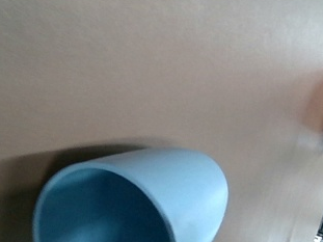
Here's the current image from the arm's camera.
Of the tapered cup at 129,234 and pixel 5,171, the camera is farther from the tapered cup at 129,234.
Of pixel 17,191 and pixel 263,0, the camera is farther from pixel 263,0.
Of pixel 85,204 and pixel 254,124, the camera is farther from pixel 254,124.
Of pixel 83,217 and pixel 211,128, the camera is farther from pixel 211,128.
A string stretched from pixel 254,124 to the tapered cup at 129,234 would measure 0.252 m.
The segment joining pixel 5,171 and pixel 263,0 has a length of 0.283 m.
